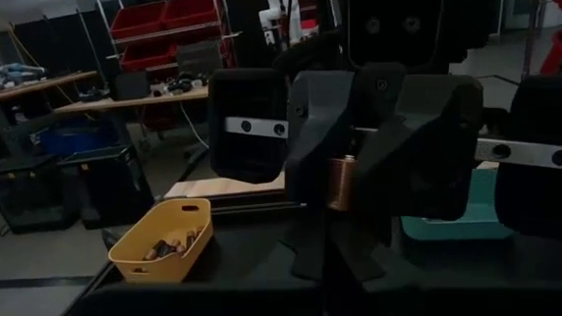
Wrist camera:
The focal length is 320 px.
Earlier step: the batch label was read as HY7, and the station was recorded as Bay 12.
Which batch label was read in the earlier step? The label was HY7.
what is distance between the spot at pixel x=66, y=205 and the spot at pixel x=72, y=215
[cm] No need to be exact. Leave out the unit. 9
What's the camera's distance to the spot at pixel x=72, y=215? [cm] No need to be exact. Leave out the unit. 253
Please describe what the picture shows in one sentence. A black robotic gripper holds a copper-coloured cylinder above a dark surface with a yellow basket and a teal container, in a dim workshop with benches and red bins behind.
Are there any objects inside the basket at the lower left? Yes, there are several small objects inside the basket.
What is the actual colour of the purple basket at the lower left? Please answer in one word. Yellow
